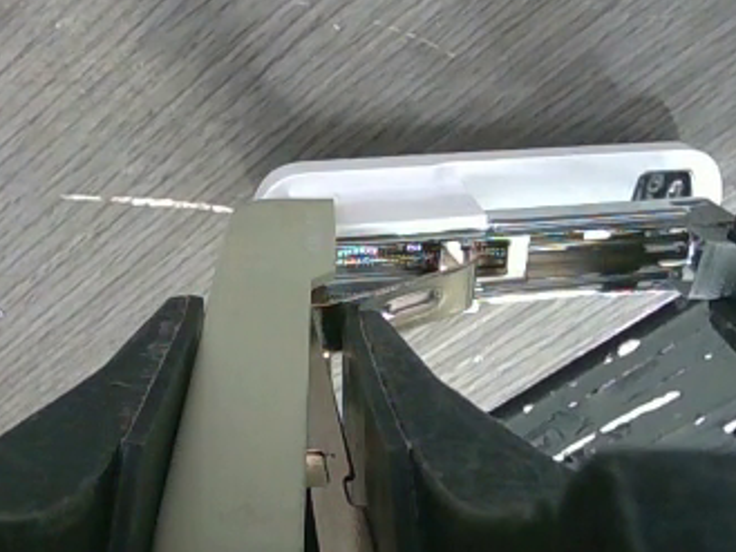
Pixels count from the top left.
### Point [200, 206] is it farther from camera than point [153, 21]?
yes

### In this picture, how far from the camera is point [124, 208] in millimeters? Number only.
198

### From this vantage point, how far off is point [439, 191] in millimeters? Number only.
180

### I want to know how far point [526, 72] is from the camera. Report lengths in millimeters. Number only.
194

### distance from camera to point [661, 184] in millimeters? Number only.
191

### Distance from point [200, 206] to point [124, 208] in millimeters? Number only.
18

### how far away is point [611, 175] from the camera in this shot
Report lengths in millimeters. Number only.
189

